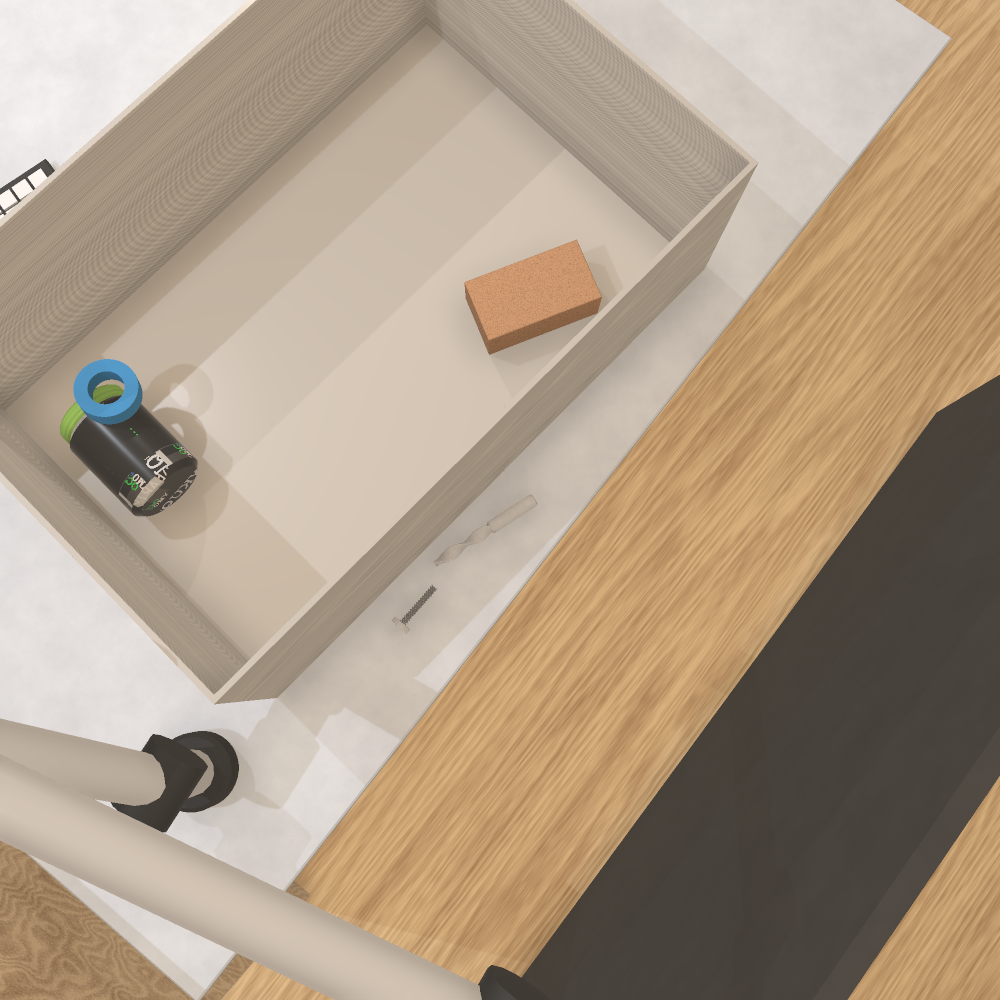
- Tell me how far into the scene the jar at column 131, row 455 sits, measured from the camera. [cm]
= 92.6
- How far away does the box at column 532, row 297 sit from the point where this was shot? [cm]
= 98.5
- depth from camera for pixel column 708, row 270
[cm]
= 104.2
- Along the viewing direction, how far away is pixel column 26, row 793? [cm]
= 57.9
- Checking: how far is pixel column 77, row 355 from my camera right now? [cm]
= 102.2
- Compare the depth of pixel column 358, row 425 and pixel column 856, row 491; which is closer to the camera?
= pixel column 358, row 425
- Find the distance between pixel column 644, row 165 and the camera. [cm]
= 96.1
